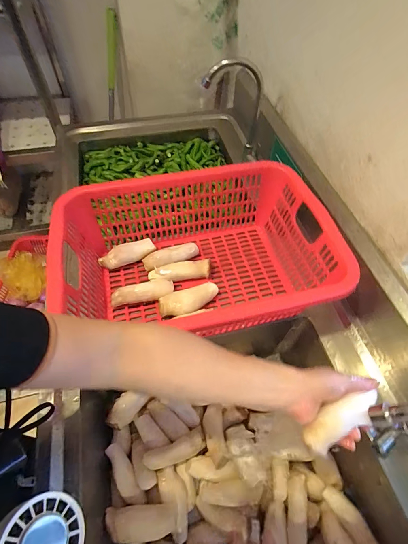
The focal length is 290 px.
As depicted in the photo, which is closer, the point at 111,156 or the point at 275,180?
the point at 275,180

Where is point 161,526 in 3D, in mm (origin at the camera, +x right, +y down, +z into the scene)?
(-80, 476, 533)

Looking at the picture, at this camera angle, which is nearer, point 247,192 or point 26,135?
point 247,192

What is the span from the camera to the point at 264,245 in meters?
0.74

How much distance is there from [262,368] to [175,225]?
464 millimetres

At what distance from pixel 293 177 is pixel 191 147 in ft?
1.71

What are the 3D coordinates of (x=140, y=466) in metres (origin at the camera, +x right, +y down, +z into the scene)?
(-0.135, 0.413, 0.606)

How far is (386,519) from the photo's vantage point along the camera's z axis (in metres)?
0.55

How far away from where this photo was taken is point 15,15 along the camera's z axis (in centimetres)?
72.7

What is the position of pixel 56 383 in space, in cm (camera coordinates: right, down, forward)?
(-13.7, 10.5, 26.6)

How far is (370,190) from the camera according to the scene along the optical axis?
578 millimetres

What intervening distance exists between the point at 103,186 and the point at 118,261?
0.17 m

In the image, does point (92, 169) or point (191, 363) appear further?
point (92, 169)

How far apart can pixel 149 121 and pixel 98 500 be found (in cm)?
111.0

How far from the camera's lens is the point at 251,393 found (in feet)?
1.09

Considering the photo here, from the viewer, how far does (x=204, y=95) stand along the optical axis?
3.859 feet

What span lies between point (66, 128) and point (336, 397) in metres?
1.14

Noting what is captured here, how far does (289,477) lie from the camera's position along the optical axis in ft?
1.90

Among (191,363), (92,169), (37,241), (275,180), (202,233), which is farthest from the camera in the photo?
(37,241)

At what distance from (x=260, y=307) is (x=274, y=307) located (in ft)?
0.07

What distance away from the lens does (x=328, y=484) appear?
0.59 m

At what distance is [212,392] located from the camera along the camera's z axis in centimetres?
32.1

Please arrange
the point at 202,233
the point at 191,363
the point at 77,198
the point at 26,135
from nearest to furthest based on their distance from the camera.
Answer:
the point at 191,363 → the point at 77,198 → the point at 202,233 → the point at 26,135
